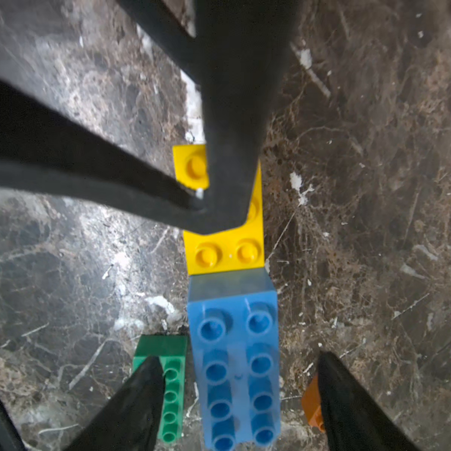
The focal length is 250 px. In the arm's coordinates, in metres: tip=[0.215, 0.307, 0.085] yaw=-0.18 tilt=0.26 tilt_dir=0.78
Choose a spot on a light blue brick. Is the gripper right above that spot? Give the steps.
Light blue brick: at (232, 299)
Where the gripper would land: (241, 369)
Offset right in the image ~ -0.003 m
Offset up in the image ~ 0.028 m
Image right, in the arm's axes = (cos(yaw), sin(yaw)) = (cos(-0.18), sin(-0.18)) = (0.984, -0.179)
Image up, in the arm's axes = (-sin(yaw), cos(yaw)) = (0.179, 0.984)
Move = offset right * image right + offset up * image up = -0.003 * (0.984, -0.179) + 0.028 * (0.179, 0.984) = (0.002, 0.028) m
Goal = tip + move = (0.215, 0.307) + (0.002, 0.028) = (0.217, 0.335) m
Length of the move = sqrt(0.002**2 + 0.028**2) = 0.028 m
Lined up (within 0.02 m)? 0.028 >= 0.02, so no
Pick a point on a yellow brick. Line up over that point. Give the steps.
Yellow brick: at (232, 249)
Where the gripper would land: (241, 369)
Offset right in the image ~ -0.001 m
Offset up in the image ~ 0.038 m
Image right, in the arm's axes = (cos(yaw), sin(yaw)) = (cos(-0.18), sin(-0.18)) = (0.984, -0.179)
Image up, in the arm's axes = (-sin(yaw), cos(yaw)) = (0.179, 0.984)
Move = offset right * image right + offset up * image up = -0.001 * (0.984, -0.179) + 0.038 * (0.179, 0.984) = (0.006, 0.038) m
Goal = tip + move = (0.215, 0.307) + (0.006, 0.038) = (0.221, 0.345) m
Length of the move = sqrt(0.006**2 + 0.038**2) = 0.038 m
Lined up before the move (within 0.02 m)? 0.038 >= 0.02, so no
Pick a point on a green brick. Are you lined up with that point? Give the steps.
Green brick: at (167, 346)
Where the gripper would land: (241, 369)
Offset right in the image ~ -0.038 m
Offset up in the image ~ -0.039 m (measured parallel to the ground, though from here the point appears above the landing spot)
Image right, in the arm's axes = (cos(yaw), sin(yaw)) = (cos(-0.18), sin(-0.18)) = (0.984, -0.179)
Image up, in the arm's axes = (-sin(yaw), cos(yaw)) = (0.179, 0.984)
Move = offset right * image right + offset up * image up = -0.038 * (0.984, -0.179) + (-0.039) * (0.179, 0.984) = (-0.044, -0.032) m
Goal = tip + move = (0.215, 0.307) + (-0.044, -0.032) = (0.171, 0.275) m
Length of the move = sqrt((-0.044)**2 + (-0.032)**2) = 0.054 m
Lined up (within 0.02 m)? 0.054 >= 0.02, so no
